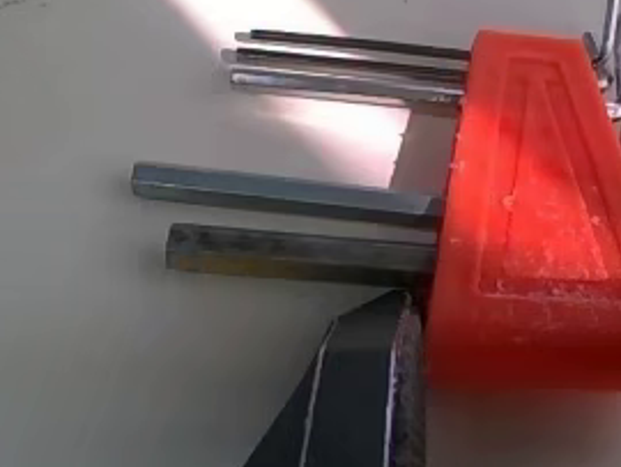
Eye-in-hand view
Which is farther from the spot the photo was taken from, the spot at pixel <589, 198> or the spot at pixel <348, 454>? The spot at pixel <589, 198>.
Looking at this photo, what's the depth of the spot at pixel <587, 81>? The spot at pixel <587, 81> sits about 12.4 centimeters away.
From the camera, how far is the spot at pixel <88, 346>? Looks like 10.7 centimeters.
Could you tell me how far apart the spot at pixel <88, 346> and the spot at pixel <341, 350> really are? It comes to 3.8 centimeters.
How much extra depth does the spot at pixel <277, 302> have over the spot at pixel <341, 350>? About 2.8 centimeters further away.
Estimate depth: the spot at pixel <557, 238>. About 10.1 centimeters from the camera.
